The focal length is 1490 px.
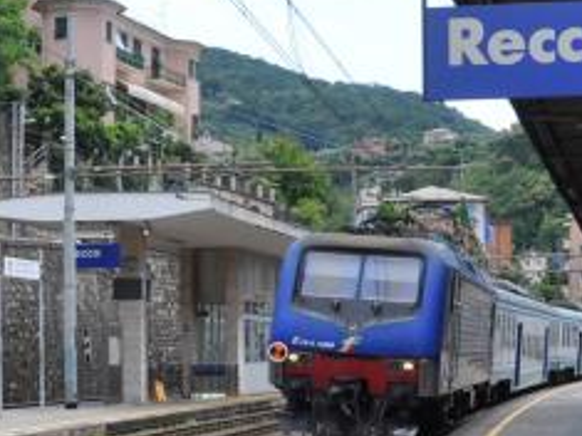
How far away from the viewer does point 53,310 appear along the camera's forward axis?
37062mm

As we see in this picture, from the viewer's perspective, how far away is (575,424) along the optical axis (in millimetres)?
22903

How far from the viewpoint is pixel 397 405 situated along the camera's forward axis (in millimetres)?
18982

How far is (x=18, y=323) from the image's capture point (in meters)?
35.0

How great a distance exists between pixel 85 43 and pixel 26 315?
38555 mm

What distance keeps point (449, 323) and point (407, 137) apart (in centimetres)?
3408

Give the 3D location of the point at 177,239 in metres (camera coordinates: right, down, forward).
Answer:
(-2.87, 0.54, 37.93)

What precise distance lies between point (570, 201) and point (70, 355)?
1180cm

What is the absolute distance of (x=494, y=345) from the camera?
89.5ft

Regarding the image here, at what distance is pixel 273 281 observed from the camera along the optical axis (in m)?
45.3

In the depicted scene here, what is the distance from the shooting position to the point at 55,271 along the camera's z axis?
36771 millimetres

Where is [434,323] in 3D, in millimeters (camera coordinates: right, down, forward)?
(1884, 1379, 19341)

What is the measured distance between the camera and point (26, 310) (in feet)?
116

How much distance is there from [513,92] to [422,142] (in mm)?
52351

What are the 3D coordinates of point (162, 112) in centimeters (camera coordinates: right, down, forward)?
(-663, -544, 7788)

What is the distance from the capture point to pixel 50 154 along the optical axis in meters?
59.8
